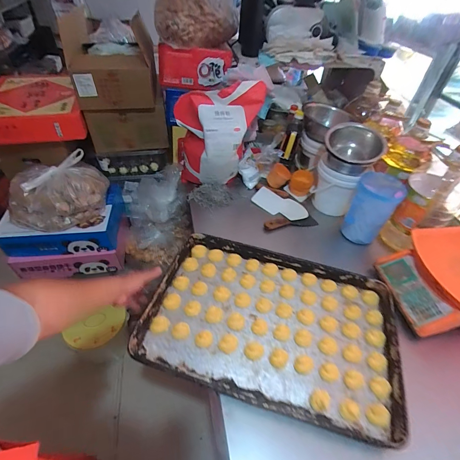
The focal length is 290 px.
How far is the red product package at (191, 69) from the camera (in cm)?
101.2
